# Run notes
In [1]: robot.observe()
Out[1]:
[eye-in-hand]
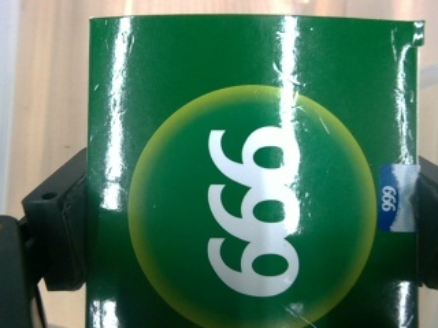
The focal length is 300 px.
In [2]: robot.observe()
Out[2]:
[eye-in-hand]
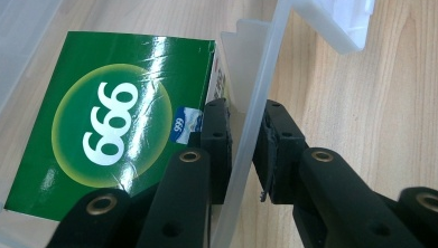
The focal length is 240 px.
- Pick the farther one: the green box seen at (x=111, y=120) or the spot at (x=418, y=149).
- The spot at (x=418, y=149)
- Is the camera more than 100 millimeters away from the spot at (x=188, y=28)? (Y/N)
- Y
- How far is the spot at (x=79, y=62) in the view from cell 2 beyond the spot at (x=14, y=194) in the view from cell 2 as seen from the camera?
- 23 millimeters
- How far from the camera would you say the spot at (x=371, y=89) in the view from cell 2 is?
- 170 millimeters
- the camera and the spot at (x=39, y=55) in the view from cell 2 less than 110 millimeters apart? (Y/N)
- N
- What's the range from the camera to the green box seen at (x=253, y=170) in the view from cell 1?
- 73 millimeters
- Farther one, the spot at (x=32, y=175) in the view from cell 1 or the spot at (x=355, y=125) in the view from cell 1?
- The spot at (x=32, y=175) in the view from cell 1
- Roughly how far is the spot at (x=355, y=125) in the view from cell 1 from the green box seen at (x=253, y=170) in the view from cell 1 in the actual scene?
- 28 millimeters
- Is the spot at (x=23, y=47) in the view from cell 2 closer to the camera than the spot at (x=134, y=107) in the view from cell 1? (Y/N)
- N
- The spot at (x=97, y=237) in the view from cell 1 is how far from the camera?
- 76 millimeters
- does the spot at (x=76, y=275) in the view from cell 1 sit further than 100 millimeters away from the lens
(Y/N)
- N
